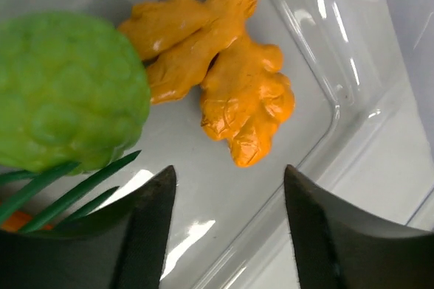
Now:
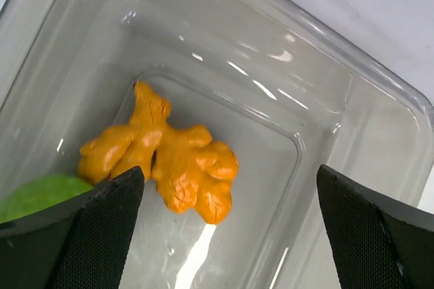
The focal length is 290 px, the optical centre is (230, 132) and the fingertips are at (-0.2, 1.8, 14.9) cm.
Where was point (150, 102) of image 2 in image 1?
out of view
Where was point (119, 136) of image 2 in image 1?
[191, 12]
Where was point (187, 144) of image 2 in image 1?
[260, 61]
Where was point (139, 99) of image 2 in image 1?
out of view
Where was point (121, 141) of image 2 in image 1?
[190, 21]
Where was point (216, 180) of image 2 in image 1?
[269, 117]
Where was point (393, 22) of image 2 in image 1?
out of view
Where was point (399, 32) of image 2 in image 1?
out of view
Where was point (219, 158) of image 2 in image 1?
[283, 93]
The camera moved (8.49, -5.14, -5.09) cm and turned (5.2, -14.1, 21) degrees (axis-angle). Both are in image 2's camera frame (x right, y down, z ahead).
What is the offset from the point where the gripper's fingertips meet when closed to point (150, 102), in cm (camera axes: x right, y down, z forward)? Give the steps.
In image 1: out of view, so can't triangulate
Depth by eye ≈ 22.8 cm
Right of the camera = (x - centre x) * depth / focal length = (150 - 230) * 22.8 / 290 = -6.3 cm
Down from the camera = (y - centre y) * depth / focal length = (102 - 132) * 22.8 / 290 = -2.4 cm
Offset = (right, down, depth) - fingertips = (-6.3, -2.4, 22.8) - (-0.2, 1.8, 14.9) = (-6.1, -4.2, 7.9) cm
Is that point where the fingertips would close? no
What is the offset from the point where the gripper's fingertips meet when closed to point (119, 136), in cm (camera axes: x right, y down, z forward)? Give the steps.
In image 1: (191, 12)
Lens distortion: small
With the camera's turn undone = (191, 12) rotated by (-5.2, 14.1, -21) degrees = (227, 51)
Parallax in x = 227 - 119 = 108 px
Pixels from centre = 227 - 230 = -3 px
Depth = (focal length * move right - pixels from centre * move ahead) / parallax = (290 * 8.49 - (-3) * (-5.09)) / 108 = (2462.1 - 15.27) / 108 = 2446.83 / 108 = 22.7 cm
Right of the camera = (x - centre x) * depth / focal length = (119 - 230) * 22.7 / 290 = -8.7 cm
Down from the camera = (y - centre y) * depth / focal length = (136 - 132) * 22.7 / 290 = 0.3 cm
Offset = (right, down, depth) - fingertips = (-8.7, 0.3, 22.7) - (-0.2, 1.8, 14.9) = (-8.5, -1.5, 7.8) cm
Is that point where the fingertips would close? no
